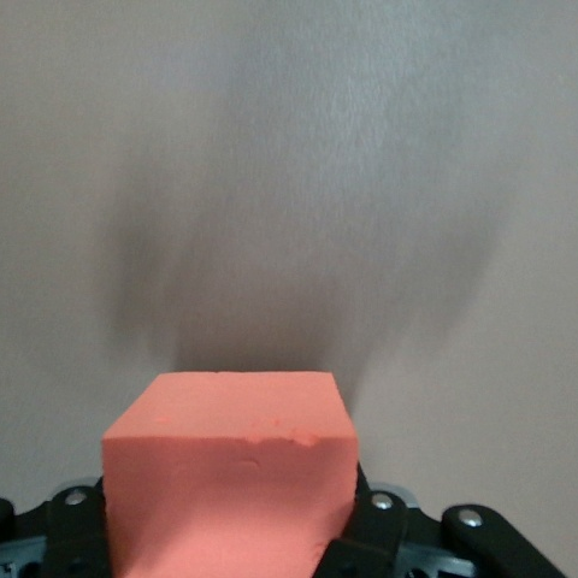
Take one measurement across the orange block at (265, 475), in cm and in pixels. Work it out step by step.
Physical size ≈ 6.1 cm
Edge pixels: (104, 475), (355, 475)
Apparent size = 355 − 104 = 251 px
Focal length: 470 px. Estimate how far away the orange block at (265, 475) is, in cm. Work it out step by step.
Depth = focal length × physical size ÷ apparent size = 470 × 6.1 ÷ 251 = 11.4 cm
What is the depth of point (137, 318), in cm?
18.1
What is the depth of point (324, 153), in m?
0.171
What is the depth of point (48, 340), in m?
0.183
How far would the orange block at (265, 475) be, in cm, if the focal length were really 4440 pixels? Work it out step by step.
Depth = focal length × physical size ÷ apparent size = 4440 × 6.1 ÷ 251 = 107.9 cm
